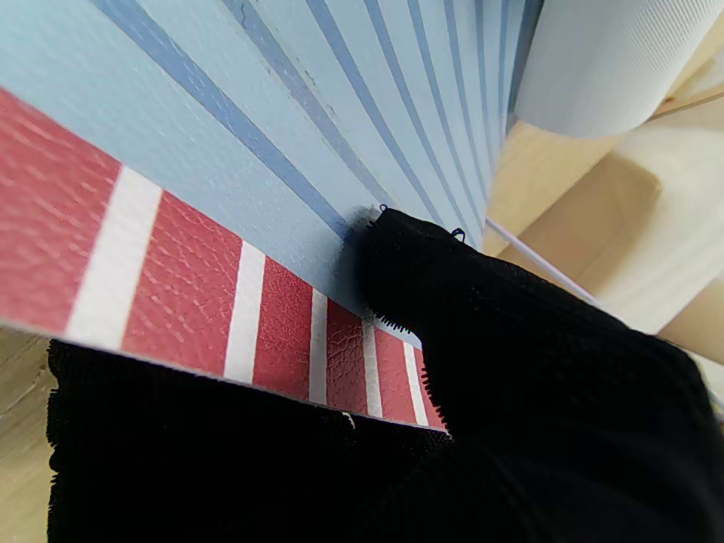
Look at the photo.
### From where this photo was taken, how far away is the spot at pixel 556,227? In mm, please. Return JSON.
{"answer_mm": 490}

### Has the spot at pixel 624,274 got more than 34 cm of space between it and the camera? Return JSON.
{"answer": true}

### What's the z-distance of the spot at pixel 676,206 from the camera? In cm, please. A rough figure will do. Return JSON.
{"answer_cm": 48}

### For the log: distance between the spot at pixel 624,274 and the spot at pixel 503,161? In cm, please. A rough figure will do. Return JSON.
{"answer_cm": 25}

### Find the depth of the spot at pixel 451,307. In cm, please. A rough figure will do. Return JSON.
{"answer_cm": 8}

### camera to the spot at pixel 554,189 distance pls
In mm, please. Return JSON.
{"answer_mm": 457}

